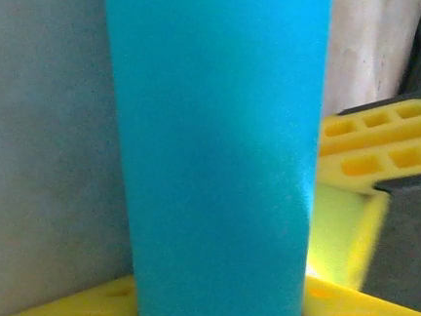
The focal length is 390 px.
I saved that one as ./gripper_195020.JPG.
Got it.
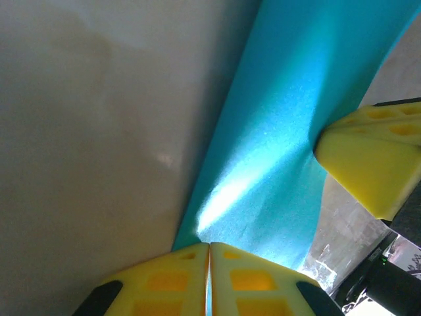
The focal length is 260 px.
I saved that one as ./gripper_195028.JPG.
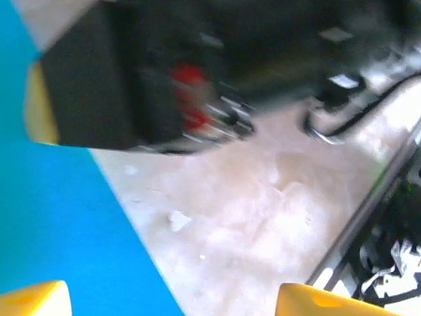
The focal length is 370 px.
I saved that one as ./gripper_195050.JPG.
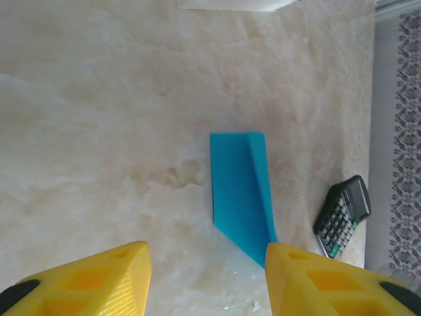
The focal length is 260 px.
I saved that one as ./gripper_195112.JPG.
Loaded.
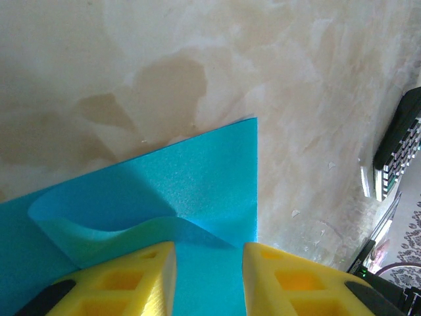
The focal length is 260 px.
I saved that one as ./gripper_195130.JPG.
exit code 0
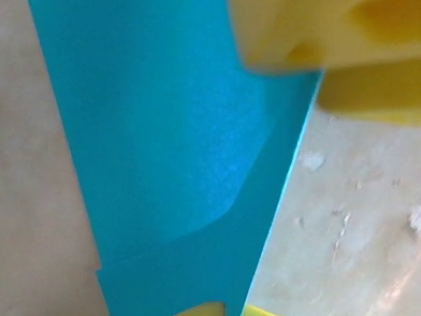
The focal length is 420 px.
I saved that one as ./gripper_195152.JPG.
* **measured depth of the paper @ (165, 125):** 13.1 cm
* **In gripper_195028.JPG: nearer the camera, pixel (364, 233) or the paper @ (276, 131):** the paper @ (276, 131)
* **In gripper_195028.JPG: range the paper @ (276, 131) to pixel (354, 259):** 29.9 cm
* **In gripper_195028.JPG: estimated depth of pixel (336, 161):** 10.8 cm
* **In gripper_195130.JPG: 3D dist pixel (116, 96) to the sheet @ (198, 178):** 4.0 cm
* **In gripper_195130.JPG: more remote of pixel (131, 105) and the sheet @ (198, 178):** the sheet @ (198, 178)
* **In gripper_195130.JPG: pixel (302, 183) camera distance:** 16.3 cm
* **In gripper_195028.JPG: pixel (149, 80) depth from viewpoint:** 5.4 cm
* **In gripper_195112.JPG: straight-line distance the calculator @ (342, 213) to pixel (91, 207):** 43.8 cm
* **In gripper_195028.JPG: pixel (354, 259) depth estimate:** 30.9 cm
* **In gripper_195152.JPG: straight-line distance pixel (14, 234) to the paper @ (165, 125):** 5.4 cm
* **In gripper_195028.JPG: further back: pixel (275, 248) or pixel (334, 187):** pixel (334, 187)
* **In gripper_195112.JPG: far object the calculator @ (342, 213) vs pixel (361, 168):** pixel (361, 168)
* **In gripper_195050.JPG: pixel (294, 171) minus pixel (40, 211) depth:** 12.6 cm
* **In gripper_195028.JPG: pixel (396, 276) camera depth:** 35.5 cm
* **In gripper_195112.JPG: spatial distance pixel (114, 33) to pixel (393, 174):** 74.2 cm
